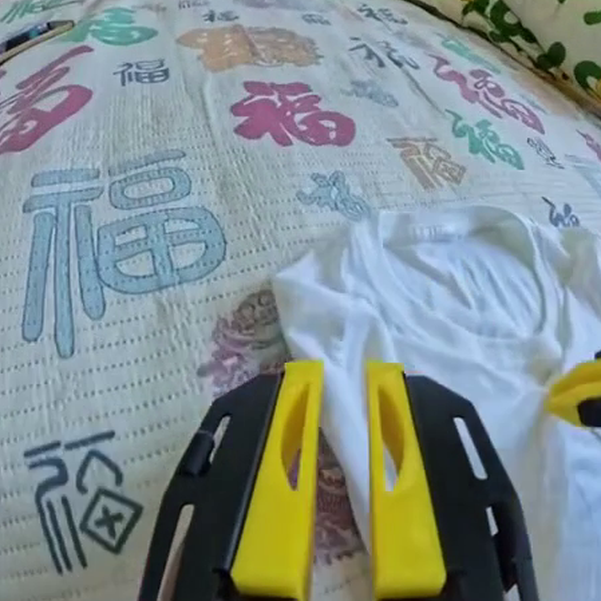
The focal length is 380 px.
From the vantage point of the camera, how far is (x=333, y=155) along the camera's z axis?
40.6 cm

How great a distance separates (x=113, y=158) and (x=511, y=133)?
60.9cm

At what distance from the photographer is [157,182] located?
1.115ft

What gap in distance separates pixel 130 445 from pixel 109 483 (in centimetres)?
2.8

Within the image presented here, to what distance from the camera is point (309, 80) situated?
501 mm

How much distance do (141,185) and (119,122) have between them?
12.0cm

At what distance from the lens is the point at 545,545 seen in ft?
0.701

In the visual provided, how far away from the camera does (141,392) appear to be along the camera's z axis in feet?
0.766

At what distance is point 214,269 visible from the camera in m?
0.299

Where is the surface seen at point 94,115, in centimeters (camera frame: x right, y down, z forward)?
(-24.3, -21.9, 38.3)

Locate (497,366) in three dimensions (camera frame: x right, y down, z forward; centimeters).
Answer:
(17.1, 5.4, 29.5)

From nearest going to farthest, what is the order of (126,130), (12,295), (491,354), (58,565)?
(58,565)
(12,295)
(491,354)
(126,130)

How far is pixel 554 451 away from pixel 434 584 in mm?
298

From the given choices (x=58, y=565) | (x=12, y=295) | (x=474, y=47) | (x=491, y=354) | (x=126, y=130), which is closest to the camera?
(x=58, y=565)

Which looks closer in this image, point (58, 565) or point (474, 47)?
point (58, 565)

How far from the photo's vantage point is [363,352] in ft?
0.893

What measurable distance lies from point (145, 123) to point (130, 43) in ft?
0.902

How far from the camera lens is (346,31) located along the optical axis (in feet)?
2.178

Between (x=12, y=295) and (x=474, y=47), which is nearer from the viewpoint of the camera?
(x=12, y=295)

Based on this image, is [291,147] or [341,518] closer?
[341,518]

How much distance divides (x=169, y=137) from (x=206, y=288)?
20.2cm

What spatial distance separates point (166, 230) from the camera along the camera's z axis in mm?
311

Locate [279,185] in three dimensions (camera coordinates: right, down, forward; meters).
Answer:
(-0.022, -0.112, 0.361)
